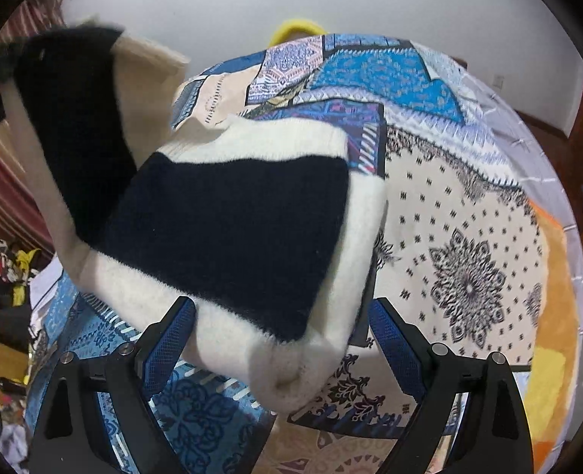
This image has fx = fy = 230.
<question>Estimate the distance between the camera and point [358, 413]. Give it in centimeters. Roughly is fine.</question>
<answer>9 cm</answer>
<question>How far does point [330, 53] lie from the point of view of this shot in centimeters? Roughly is fine.</question>
<answer>43 cm</answer>
<question>the depth at point [186, 314] in centimeters? Roughly is fine.</question>
<answer>9 cm</answer>
